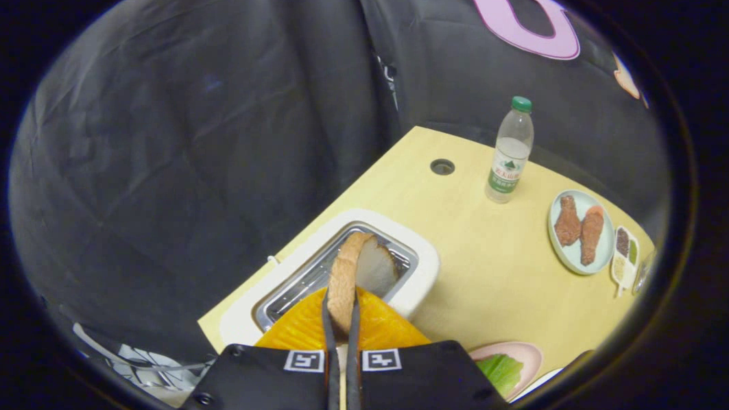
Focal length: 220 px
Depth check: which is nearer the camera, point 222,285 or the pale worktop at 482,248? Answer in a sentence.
Of point 222,285 and the pale worktop at 482,248, the one in front from the camera's view is the pale worktop at 482,248.
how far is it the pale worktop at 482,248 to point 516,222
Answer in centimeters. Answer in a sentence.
A straight line from the pale worktop at 482,248 to point 516,222 would be 9.7cm long.
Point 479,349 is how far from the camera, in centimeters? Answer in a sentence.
The depth of point 479,349 is 21.5cm.
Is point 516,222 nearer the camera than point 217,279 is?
yes
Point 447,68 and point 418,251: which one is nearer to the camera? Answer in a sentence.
Point 447,68 and point 418,251 differ in depth, and the closer of them is point 418,251.
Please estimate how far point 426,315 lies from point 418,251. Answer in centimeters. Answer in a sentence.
The distance separating point 426,315 and point 418,251 is roughly 17.5cm.
